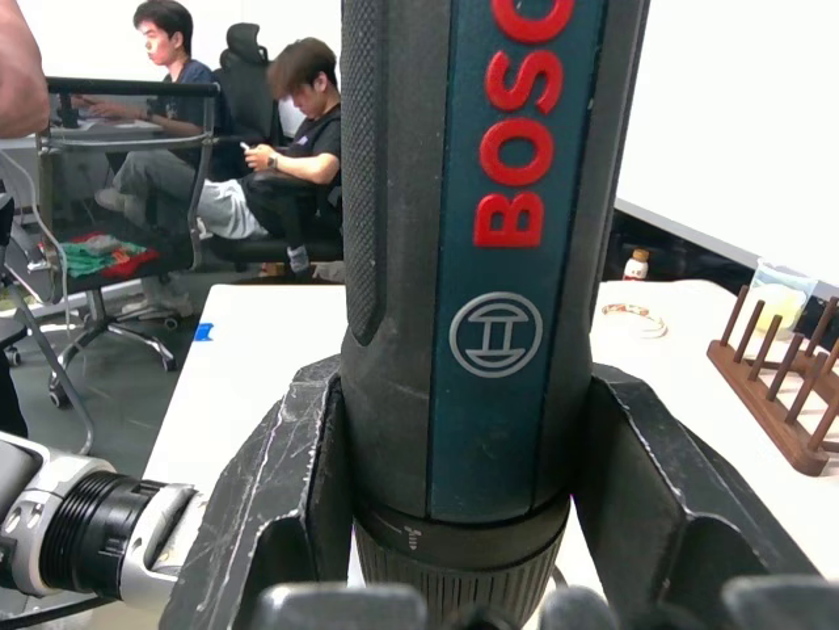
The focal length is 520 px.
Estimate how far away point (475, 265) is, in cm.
6.1
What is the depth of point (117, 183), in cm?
140.6
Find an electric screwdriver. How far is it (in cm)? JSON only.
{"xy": [488, 108], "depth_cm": 5.6}
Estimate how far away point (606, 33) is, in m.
0.06
